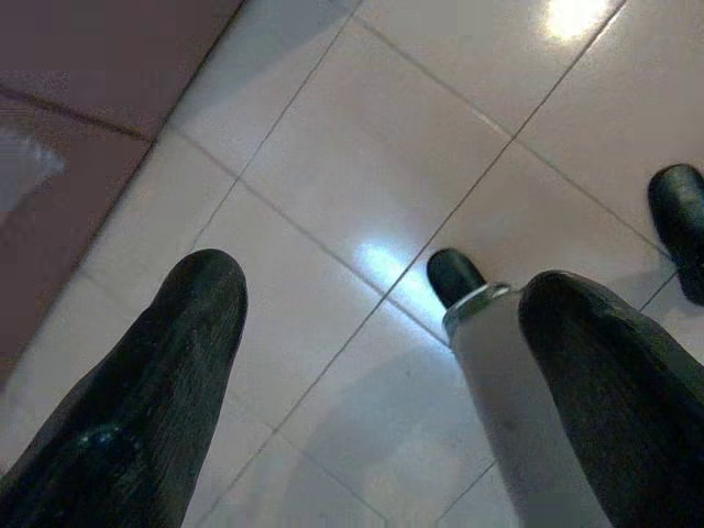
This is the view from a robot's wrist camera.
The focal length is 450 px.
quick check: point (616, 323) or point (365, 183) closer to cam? point (616, 323)
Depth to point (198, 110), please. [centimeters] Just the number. 67.7
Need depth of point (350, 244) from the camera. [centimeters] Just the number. 67.3
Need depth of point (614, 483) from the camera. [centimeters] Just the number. 7.1
